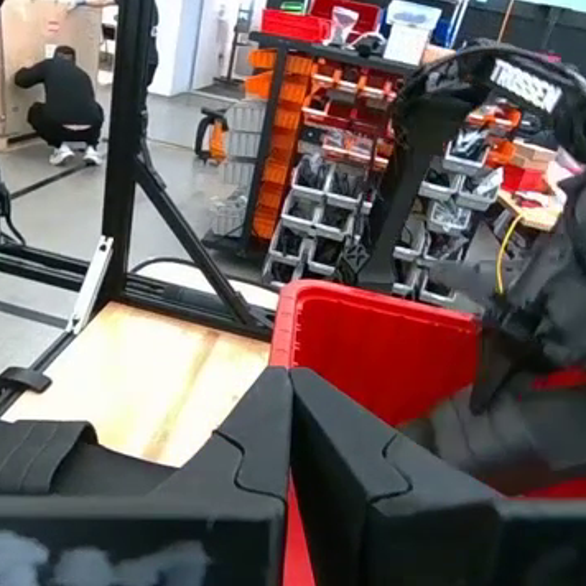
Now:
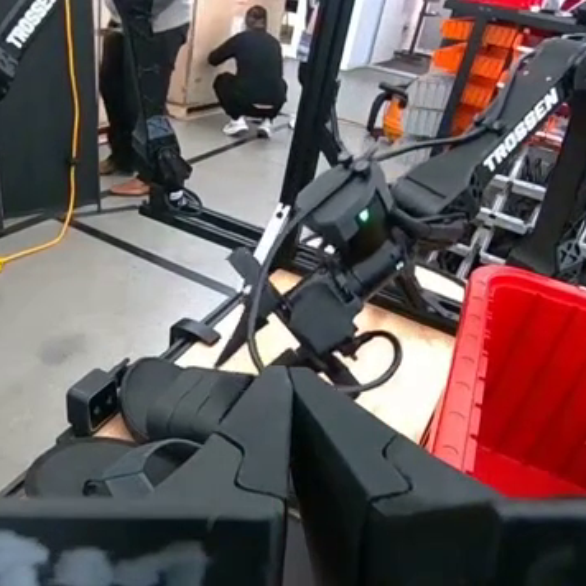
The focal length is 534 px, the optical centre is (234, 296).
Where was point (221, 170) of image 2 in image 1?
[50, 202]
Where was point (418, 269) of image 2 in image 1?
[244, 285]
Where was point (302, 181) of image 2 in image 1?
[121, 211]
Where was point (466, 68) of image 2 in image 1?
[275, 94]
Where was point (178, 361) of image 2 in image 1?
[4, 416]
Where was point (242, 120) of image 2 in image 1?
[66, 148]
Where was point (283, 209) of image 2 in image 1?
[107, 242]
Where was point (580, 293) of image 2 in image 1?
[373, 297]
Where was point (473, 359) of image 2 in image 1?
hidden
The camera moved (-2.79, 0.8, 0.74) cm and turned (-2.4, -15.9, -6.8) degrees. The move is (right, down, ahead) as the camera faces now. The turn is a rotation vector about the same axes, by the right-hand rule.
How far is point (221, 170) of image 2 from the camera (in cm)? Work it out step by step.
Same point in image 1: (50, 202)
Lens distortion: small
Corrected for the turn = (50, 202) rotated by (2.4, 15.9, 6.8) degrees = (217, 172)
Shift in x = 217 - 221 = -4 px, too small to triangulate
Depth by eye: about 316.6 cm
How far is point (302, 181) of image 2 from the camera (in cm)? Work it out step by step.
Same point in image 1: (121, 211)
Lens distortion: small
Corrected for the turn = (121, 211) rotated by (2.4, 15.9, 6.8) degrees = (282, 186)
Shift in x = 282 - 302 = -20 px
Pixels from centre = 282 - 234 = 48 px
Depth = (focal length * move right - pixels from centre * move ahead) / shift = (534 * (-2.79) - 48 * 0.74) / (-20) = (-1489.86 - 35.52) / (-20) = -1525.38 / (-20) = 76.3 cm
